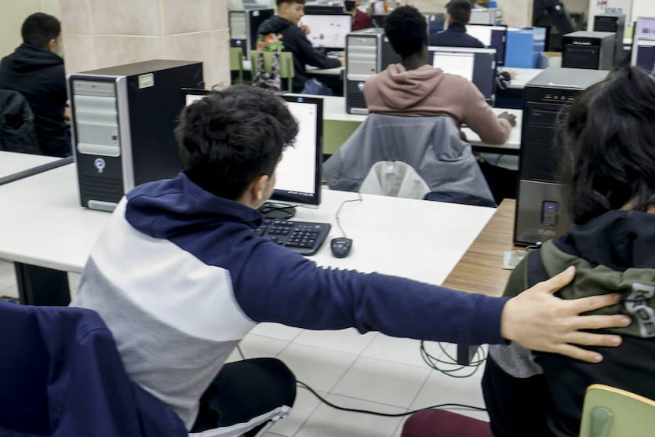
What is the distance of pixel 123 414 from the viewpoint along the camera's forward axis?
50.7 inches

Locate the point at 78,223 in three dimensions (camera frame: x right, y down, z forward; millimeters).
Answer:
(-752, 14, 2378)

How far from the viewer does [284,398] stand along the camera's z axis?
6.01ft

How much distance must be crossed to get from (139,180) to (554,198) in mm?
1257

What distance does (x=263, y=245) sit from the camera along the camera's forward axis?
4.59 ft

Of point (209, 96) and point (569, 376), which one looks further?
point (209, 96)

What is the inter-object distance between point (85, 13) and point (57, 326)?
257 centimetres

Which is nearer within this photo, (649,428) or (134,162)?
(649,428)

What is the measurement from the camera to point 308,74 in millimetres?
6313

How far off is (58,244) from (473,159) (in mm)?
1439

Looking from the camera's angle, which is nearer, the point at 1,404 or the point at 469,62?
the point at 1,404

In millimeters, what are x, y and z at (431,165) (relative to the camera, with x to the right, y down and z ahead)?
(374, -191, 2735)

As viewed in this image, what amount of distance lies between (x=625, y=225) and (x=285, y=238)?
46.4 inches

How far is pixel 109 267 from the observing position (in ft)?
4.60

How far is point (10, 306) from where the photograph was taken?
1.26 m

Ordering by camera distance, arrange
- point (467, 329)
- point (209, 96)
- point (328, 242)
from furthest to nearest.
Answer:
point (328, 242) → point (209, 96) → point (467, 329)

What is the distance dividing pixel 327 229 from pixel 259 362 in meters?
0.44

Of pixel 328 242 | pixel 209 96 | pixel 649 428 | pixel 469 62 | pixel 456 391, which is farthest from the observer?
pixel 469 62

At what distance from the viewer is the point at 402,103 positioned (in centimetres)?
300

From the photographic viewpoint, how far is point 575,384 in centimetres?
117

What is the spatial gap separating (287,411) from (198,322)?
554 millimetres

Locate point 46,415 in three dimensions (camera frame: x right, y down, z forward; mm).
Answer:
(-462, 325, 1301)

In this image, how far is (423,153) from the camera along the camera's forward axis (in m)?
2.76
